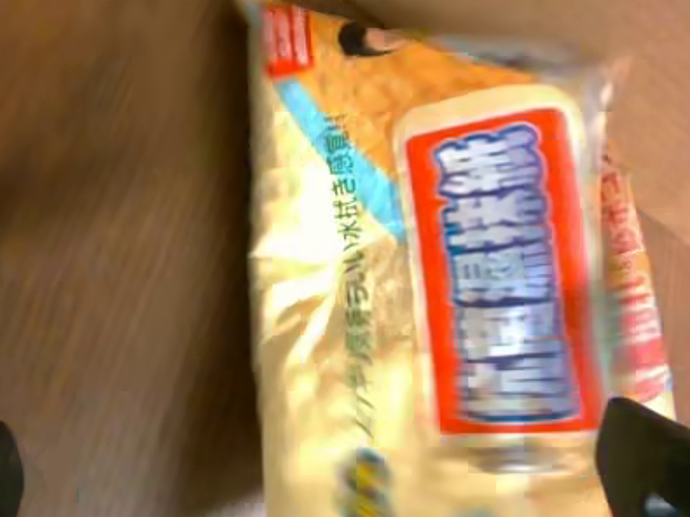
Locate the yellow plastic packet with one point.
column 476, row 296

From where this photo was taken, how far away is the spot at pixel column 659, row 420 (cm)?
Maybe 8.7 centimetres.

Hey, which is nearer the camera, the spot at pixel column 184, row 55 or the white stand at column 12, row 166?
There isn't a white stand in this view.

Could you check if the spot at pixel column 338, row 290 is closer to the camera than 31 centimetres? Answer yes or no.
yes

